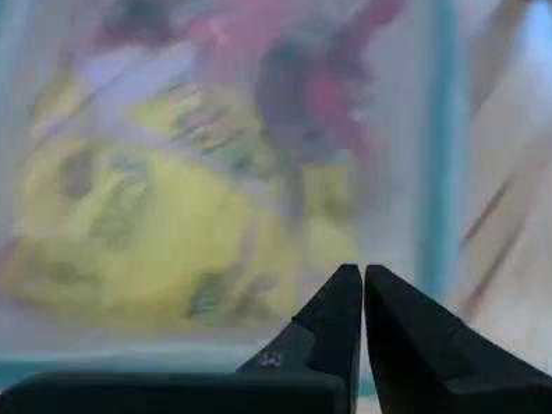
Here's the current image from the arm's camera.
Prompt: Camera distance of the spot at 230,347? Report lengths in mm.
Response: 228 mm

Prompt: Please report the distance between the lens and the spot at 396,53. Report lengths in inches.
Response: 12.3 in

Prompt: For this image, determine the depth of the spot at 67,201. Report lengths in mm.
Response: 206 mm

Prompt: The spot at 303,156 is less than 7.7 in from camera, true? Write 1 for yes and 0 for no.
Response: 0

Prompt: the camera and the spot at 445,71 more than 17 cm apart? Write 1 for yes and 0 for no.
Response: 1

